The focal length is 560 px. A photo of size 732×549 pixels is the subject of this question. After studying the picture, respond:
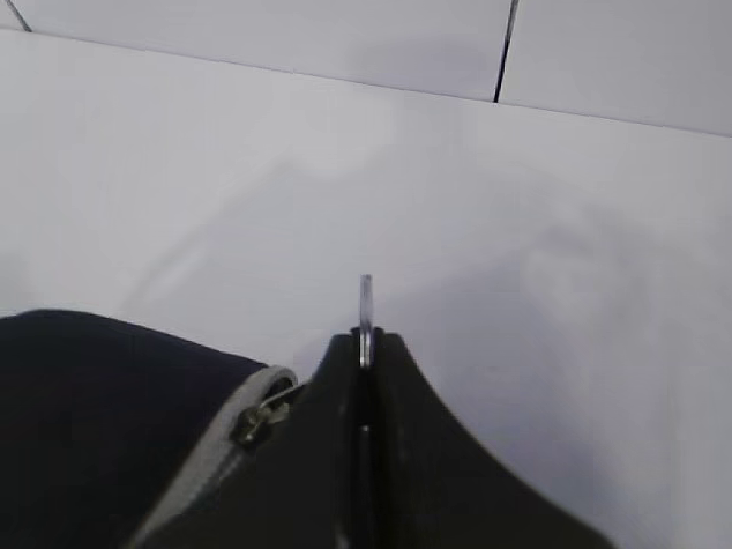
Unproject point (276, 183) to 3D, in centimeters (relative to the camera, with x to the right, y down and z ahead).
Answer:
(-6.2, -6.3, 38.8)

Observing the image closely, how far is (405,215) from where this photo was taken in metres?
0.371

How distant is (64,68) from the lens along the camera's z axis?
44.4 centimetres

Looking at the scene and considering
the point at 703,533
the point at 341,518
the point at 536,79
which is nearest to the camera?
the point at 341,518

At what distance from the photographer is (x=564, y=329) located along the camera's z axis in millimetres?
332

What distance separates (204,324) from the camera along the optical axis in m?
0.348

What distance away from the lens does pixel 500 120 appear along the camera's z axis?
15.69 inches

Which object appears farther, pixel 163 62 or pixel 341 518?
pixel 163 62

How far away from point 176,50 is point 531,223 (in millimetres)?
298

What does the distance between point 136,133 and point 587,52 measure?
310mm

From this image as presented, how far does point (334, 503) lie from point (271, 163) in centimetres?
35.1

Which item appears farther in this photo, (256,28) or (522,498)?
(256,28)

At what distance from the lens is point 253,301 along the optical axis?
1.155 feet

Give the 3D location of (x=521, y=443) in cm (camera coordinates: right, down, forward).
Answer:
(8.3, 9.0, 30.8)

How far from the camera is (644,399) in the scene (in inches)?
12.35

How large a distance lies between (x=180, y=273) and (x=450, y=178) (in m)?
0.188

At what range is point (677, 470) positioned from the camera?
297 millimetres

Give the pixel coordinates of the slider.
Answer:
(253,422)
